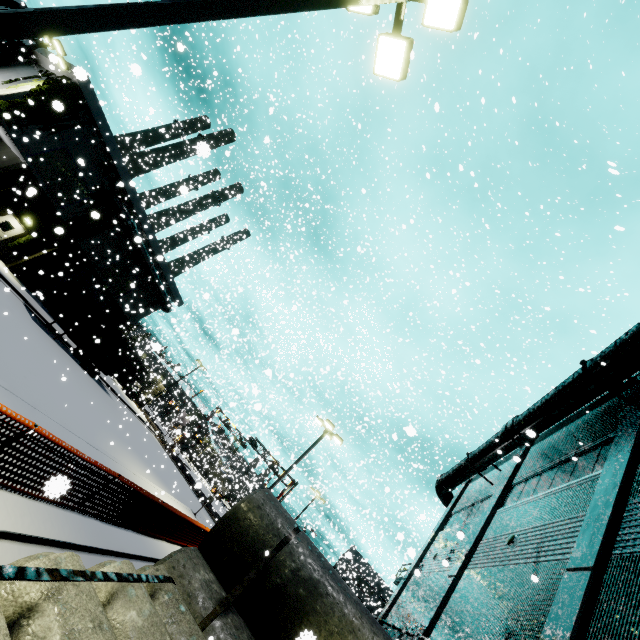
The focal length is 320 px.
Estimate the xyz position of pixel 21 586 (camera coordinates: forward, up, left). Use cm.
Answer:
(219, -182, 204)

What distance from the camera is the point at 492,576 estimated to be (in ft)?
35.5

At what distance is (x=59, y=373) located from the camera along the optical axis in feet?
57.2

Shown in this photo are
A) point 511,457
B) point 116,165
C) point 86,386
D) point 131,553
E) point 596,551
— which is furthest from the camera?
point 116,165

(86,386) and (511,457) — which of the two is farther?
(86,386)

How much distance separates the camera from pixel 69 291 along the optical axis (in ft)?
74.3

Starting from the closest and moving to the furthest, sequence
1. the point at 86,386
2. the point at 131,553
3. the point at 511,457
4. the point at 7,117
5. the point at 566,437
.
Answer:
the point at 7,117 < the point at 131,553 < the point at 566,437 < the point at 511,457 < the point at 86,386

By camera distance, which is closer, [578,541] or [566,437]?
[578,541]

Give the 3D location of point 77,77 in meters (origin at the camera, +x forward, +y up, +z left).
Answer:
(4.65, 3.52, 3.52)

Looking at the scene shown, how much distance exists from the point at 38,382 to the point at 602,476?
19801 mm

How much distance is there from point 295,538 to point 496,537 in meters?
10.2

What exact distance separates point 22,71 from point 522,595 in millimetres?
40129

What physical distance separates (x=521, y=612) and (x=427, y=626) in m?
5.58

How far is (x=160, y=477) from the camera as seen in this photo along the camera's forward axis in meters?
23.9

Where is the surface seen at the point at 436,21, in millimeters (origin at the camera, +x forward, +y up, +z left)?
(5516, 5145, -2008)

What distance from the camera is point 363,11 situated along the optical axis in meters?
6.25

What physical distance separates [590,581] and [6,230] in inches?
1369

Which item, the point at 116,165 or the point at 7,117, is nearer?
the point at 7,117

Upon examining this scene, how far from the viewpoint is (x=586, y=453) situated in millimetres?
11250

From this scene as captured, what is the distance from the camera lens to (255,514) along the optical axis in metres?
6.93

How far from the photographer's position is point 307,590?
6.14m

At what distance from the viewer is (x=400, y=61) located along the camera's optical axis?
626 cm

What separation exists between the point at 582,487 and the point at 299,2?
13.7 meters
